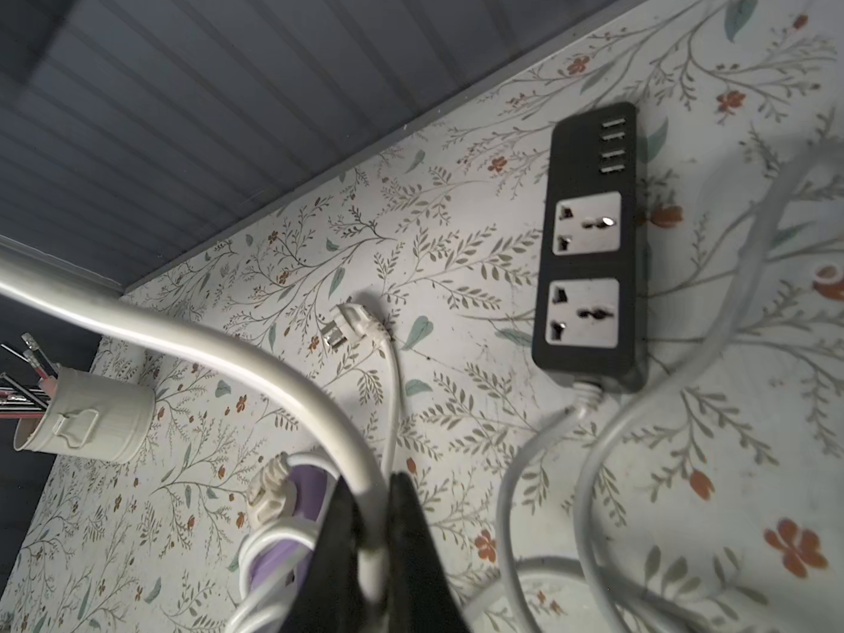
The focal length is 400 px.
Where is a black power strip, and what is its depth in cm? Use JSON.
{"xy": [590, 282], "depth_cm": 21.2}
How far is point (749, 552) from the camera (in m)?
0.162
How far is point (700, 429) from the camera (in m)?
0.186
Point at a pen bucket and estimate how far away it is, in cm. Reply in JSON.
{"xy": [100, 412], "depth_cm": 47.0}
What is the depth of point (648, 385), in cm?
20.4
